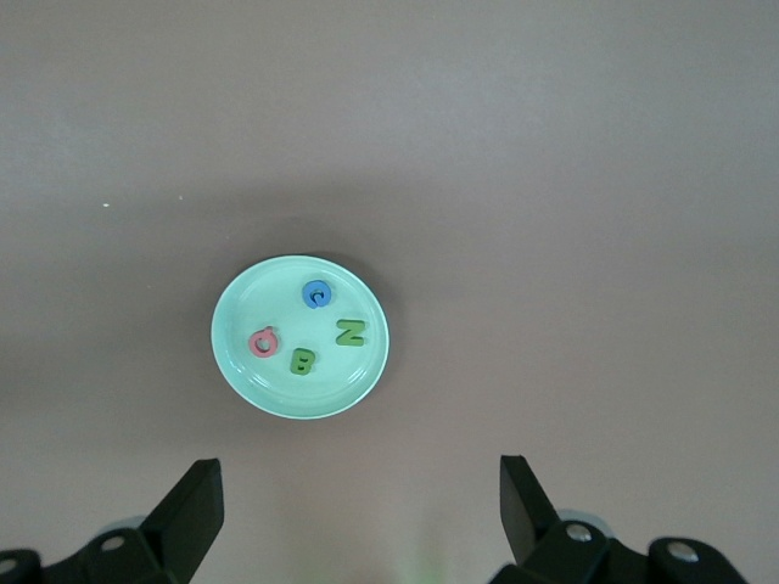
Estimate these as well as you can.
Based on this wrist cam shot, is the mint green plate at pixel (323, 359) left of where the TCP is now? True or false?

True

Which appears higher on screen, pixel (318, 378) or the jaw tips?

Pixel (318, 378)

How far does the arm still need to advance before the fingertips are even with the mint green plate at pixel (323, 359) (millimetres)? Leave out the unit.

391

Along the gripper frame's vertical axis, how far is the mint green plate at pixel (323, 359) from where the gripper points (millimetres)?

down: 63

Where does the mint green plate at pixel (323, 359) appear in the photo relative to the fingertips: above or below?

Above

